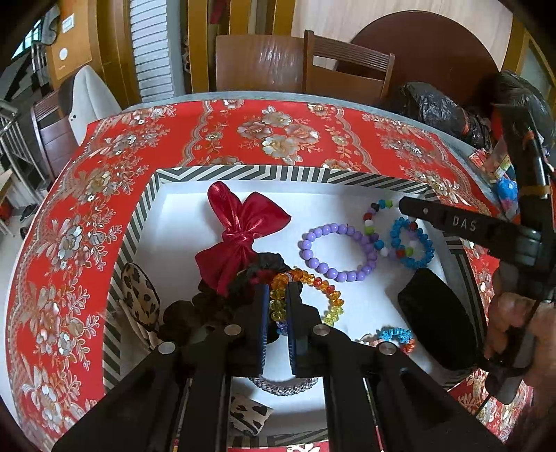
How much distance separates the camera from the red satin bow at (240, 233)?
The red satin bow at (240, 233) sits about 16.6cm away.
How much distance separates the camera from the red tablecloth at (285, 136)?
The red tablecloth at (285, 136) sits about 30.8cm away.
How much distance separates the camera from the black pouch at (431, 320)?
The black pouch at (431, 320) sits about 14.0cm away.
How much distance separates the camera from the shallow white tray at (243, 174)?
The shallow white tray at (243, 174) sits about 20.7cm away.
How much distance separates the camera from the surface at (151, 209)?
The surface at (151, 209) sits about 18.3cm away.
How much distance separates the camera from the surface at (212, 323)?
The surface at (212, 323) sits about 12.9cm away.
